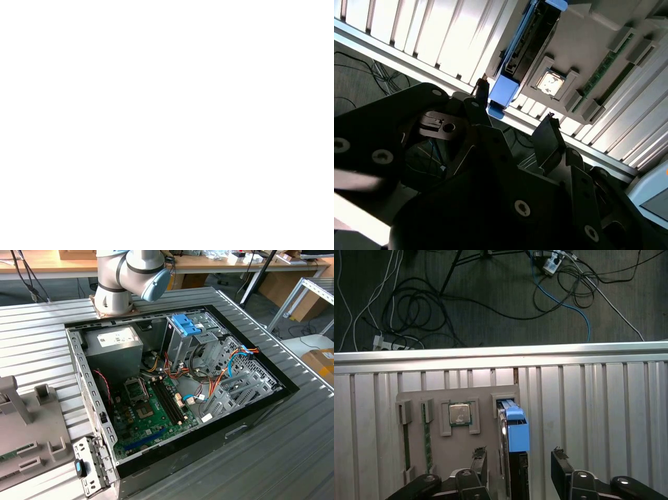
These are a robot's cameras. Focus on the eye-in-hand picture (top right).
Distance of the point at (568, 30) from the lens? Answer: 30 cm
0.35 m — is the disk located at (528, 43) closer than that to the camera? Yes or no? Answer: yes
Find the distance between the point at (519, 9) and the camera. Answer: 29 cm
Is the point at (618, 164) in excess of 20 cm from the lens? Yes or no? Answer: yes
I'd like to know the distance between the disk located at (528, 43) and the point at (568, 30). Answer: 16 cm
